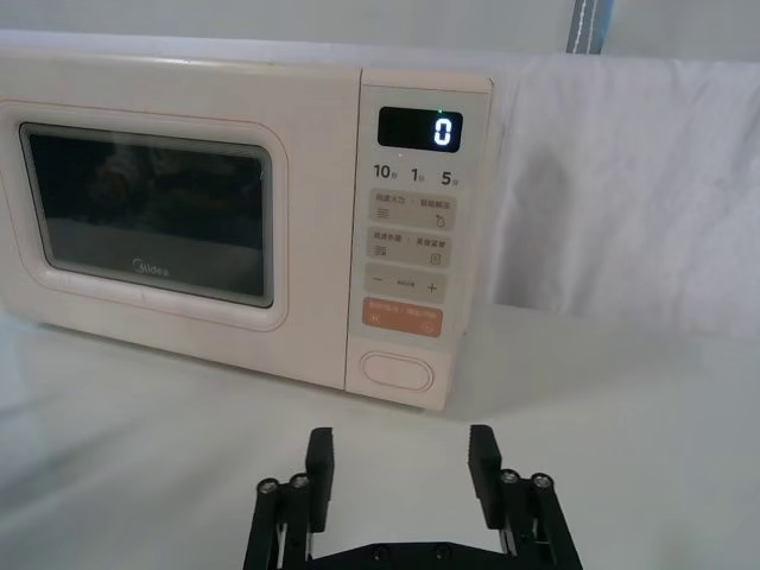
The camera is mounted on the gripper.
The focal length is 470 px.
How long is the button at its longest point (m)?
0.059 metres.
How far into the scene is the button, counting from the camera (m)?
0.359 metres.
